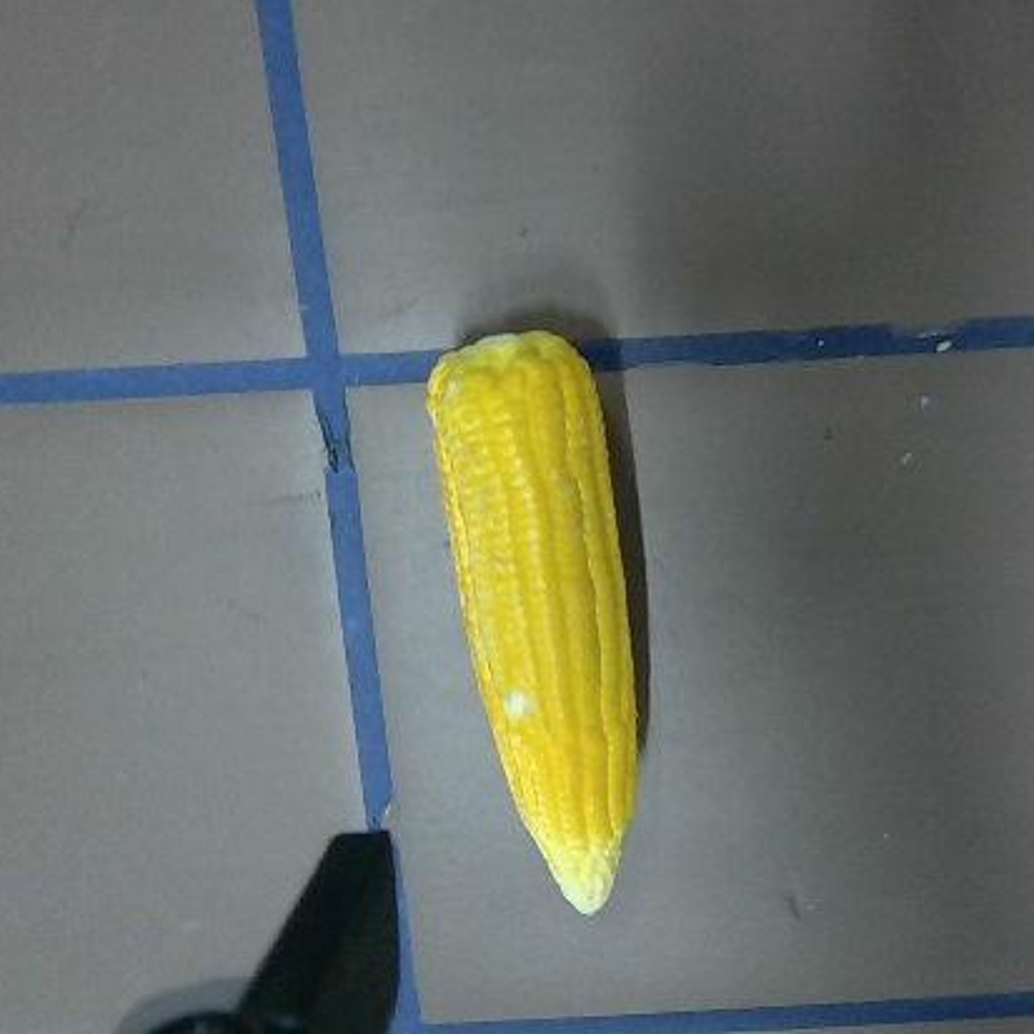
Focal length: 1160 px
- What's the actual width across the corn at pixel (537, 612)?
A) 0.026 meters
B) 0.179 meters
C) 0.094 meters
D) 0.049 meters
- D
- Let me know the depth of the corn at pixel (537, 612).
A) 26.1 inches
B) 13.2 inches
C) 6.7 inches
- B
